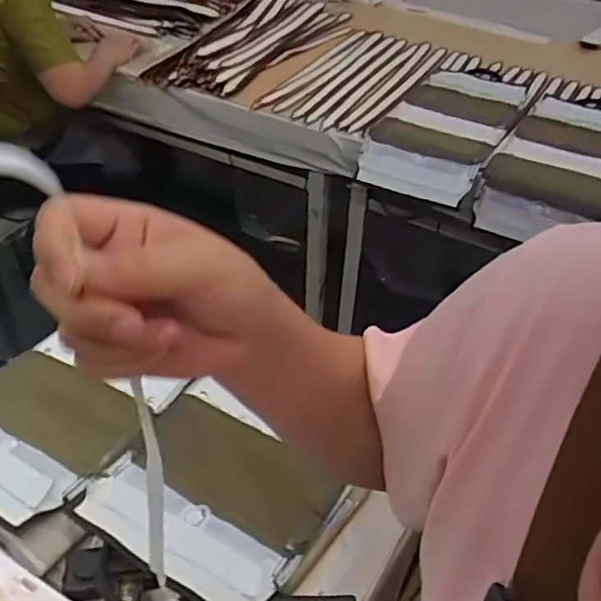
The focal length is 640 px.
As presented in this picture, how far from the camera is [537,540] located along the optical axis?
26.3 centimetres

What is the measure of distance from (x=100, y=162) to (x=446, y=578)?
155.4cm

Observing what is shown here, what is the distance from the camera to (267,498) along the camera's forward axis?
2.349 feet

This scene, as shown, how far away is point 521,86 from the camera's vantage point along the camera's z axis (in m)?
1.566

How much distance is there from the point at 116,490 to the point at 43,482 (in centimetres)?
8.5

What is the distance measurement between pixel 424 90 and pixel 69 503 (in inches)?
48.69

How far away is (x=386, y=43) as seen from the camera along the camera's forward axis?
1723mm

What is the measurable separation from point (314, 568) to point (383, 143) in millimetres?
893

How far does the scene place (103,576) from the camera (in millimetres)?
661

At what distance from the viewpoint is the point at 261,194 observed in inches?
64.24

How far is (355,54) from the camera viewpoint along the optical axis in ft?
5.551

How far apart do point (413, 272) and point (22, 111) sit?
1.016 metres

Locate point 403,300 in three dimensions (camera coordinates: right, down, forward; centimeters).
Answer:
(26.8, -0.1, 166.4)

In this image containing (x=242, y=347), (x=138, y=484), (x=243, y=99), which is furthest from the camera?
(x=243, y=99)

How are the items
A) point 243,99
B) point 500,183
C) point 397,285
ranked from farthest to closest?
point 397,285 → point 243,99 → point 500,183

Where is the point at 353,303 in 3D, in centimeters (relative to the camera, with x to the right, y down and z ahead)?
(14.0, 0.8, 169.6)

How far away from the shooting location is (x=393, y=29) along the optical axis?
5.794 ft

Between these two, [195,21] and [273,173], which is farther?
[195,21]

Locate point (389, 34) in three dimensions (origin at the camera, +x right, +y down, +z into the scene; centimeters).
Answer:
(24.3, -72.3, 174.5)

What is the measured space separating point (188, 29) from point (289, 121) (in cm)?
59.8

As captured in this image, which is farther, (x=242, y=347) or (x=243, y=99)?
(x=243, y=99)

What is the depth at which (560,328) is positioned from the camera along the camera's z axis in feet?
0.839

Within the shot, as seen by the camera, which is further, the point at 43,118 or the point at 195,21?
the point at 195,21
